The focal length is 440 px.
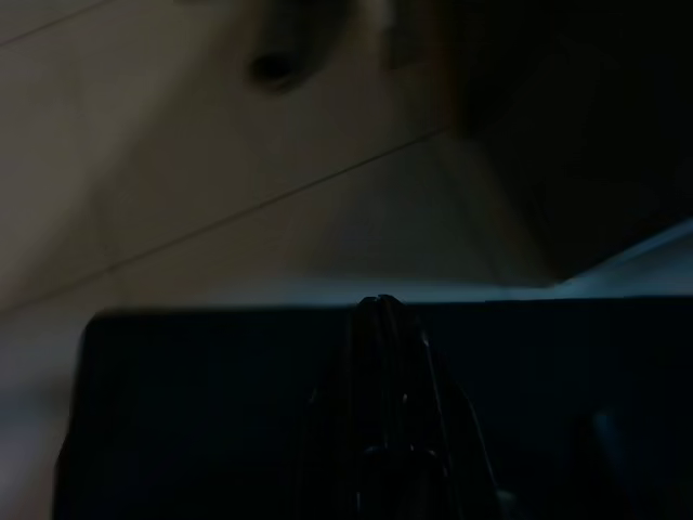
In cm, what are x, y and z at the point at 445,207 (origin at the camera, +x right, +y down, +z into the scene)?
(16.2, -9.0, 75.3)

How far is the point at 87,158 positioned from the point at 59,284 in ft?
0.78

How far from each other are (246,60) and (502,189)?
1.712 feet

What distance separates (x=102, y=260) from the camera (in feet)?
2.50

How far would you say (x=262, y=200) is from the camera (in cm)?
77.1

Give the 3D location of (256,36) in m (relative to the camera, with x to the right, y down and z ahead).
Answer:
(-0.170, -0.399, 0.775)

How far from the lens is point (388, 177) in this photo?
0.77 meters

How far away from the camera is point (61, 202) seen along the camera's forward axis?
79.4 cm

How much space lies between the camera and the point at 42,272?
0.77m

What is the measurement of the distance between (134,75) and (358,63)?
0.43m

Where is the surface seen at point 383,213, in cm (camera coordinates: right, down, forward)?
(5.6, -7.9, 75.9)

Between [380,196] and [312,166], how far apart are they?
0.13 metres

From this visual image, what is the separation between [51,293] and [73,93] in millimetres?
387

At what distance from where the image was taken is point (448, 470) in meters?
0.07

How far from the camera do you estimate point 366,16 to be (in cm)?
76.7

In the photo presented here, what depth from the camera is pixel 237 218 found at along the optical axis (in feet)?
2.52

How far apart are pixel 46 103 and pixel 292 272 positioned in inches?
23.40

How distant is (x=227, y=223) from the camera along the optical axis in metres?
0.77
